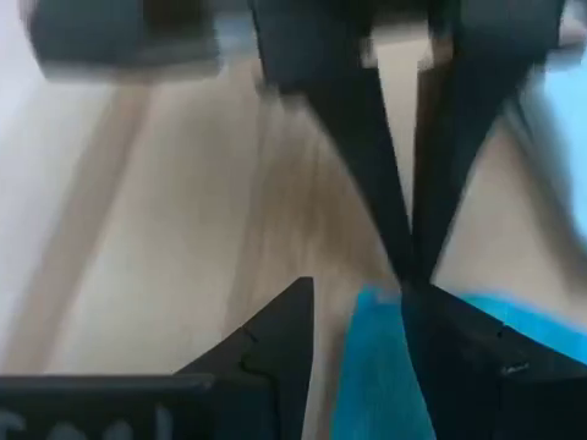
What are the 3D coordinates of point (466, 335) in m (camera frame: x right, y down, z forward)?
(0.031, 0.021, 0.068)

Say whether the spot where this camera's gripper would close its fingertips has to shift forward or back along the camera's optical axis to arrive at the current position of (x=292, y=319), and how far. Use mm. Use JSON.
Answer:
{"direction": "back", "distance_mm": 31}

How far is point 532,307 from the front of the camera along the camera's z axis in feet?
0.428

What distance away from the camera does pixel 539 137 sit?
0.532 ft

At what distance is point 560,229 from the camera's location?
0.147 metres

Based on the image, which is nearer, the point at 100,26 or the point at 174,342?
the point at 100,26

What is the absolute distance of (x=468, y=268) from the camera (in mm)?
135

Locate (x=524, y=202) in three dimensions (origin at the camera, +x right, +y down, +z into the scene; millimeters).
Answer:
(92, -7, 152)

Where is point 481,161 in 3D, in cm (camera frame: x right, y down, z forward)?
(7.8, -2.4, 16.0)

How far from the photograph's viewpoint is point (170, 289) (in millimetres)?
121

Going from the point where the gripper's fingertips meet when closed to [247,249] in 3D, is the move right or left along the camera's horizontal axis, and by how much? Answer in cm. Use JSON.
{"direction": "left", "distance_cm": 3.3}

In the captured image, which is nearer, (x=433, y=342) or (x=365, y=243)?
(x=433, y=342)

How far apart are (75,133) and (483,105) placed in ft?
0.435

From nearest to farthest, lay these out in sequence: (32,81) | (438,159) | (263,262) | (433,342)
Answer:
(433,342) < (438,159) < (263,262) < (32,81)

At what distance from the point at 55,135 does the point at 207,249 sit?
0.069 m

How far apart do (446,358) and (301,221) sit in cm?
7.2

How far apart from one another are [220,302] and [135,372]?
2.9cm

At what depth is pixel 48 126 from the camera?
144 mm

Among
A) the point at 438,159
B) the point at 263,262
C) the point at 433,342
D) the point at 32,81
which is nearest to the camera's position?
the point at 433,342

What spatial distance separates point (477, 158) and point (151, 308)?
0.101 metres

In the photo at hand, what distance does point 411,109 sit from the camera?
0.579ft

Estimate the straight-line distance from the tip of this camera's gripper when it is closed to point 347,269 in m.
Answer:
0.022

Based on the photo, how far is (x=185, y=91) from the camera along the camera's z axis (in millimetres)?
159

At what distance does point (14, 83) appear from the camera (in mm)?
152

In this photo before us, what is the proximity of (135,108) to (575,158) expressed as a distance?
0.576 ft

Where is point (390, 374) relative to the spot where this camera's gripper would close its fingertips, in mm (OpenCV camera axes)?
(10, 27, 7)

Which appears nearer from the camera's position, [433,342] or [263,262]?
[433,342]
